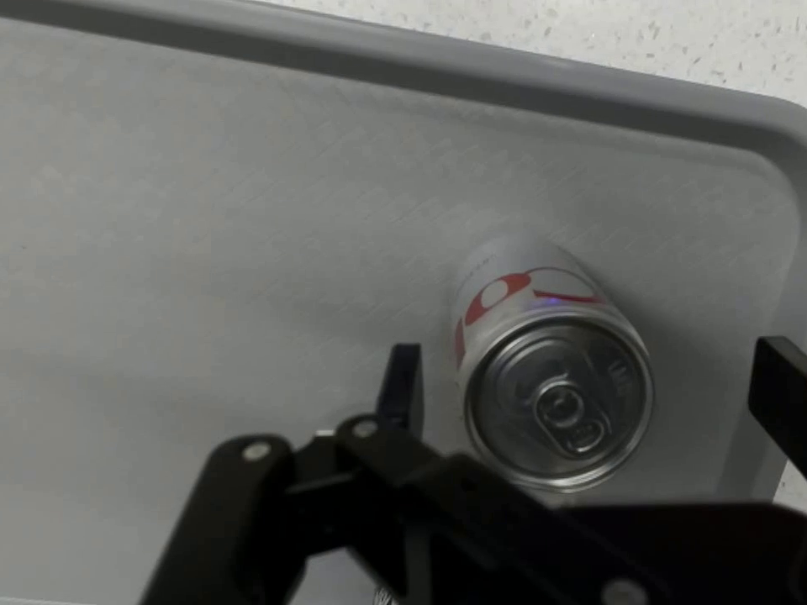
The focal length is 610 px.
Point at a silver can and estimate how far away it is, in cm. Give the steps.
Pixel: (551, 349)
Opposite edges: (458, 377), (644, 346)
Size in the image = sqrt((644 - 458)^2 + (377 - 346)^2) = 189 px
True size: about 5.1 cm
Depth = focal length * true size / size in the image = 610 * 5.1 / 189 = 16.5 cm
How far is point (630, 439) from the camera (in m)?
0.173
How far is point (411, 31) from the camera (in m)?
0.223
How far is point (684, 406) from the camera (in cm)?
29.0
